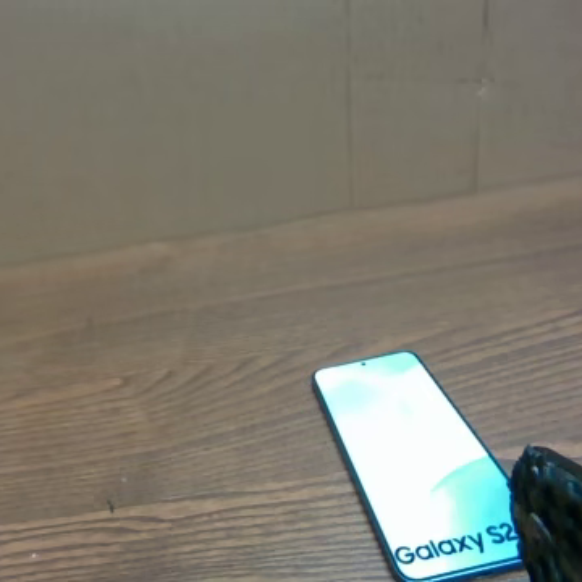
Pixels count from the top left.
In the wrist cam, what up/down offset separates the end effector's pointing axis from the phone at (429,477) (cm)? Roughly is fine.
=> 14 cm down
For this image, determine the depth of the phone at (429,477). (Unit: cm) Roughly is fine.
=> 28 cm
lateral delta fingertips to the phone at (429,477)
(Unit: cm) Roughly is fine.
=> 11 cm to the right
